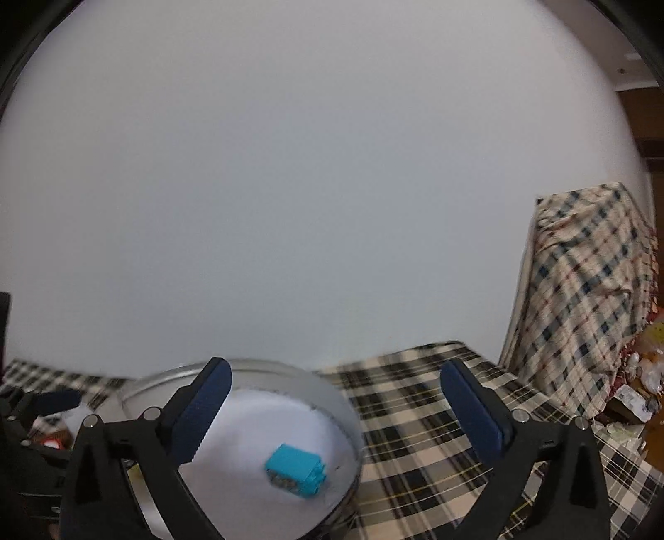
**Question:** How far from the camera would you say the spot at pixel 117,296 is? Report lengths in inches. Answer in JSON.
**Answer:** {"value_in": 12.2}

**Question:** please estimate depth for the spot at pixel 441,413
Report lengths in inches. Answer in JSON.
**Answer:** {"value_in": 10.3}

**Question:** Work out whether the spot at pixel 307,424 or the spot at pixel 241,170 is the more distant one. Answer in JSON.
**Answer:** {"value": "spot at pixel 241,170"}

